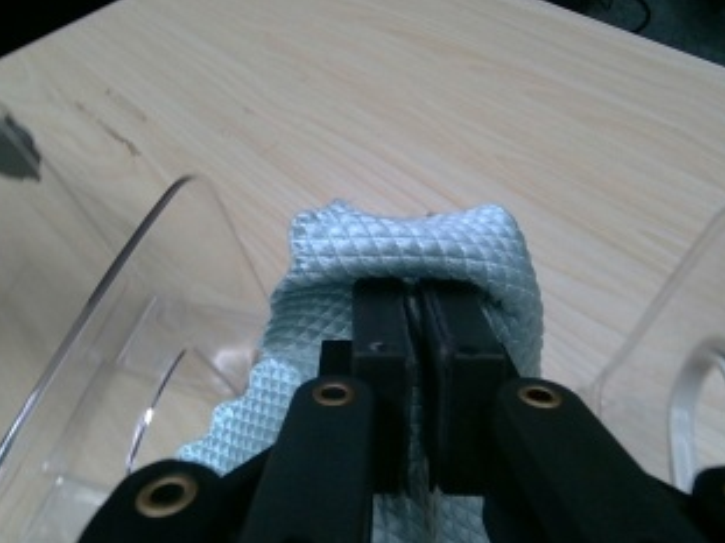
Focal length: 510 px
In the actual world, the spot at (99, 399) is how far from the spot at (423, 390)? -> 8.8 in
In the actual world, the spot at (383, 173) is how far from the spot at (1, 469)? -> 10.3 in
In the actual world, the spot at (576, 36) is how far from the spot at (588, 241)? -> 8.2 in
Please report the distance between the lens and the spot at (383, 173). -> 13.0 in
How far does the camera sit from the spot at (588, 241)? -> 11.5 in
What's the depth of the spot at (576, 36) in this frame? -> 15.9 in
